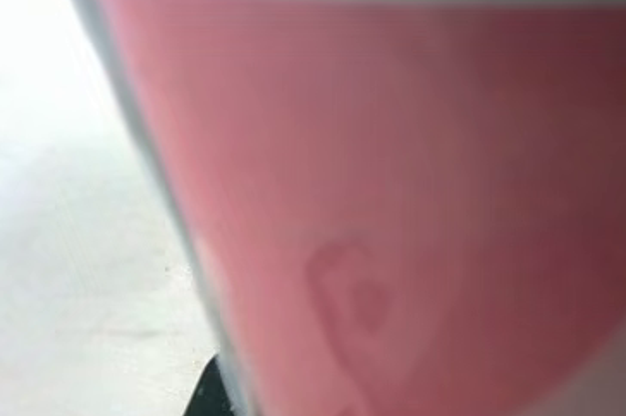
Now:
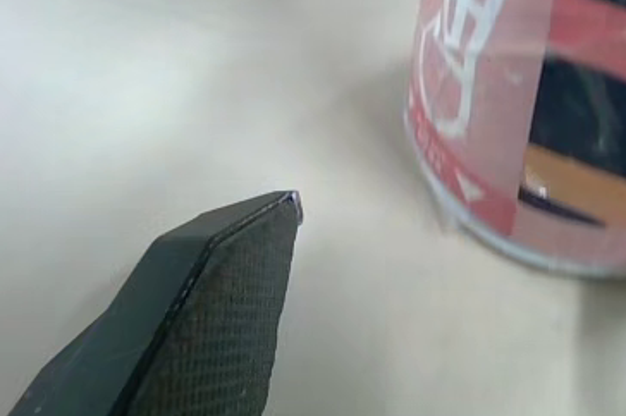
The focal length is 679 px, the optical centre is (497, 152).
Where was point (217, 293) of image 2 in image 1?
on the gripper
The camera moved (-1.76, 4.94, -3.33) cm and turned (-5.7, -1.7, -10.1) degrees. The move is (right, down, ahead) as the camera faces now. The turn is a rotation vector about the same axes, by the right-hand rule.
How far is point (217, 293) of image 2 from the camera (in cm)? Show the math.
In image 1: it moves with the camera, so can't triangulate
Depth ≈ 7.2 cm
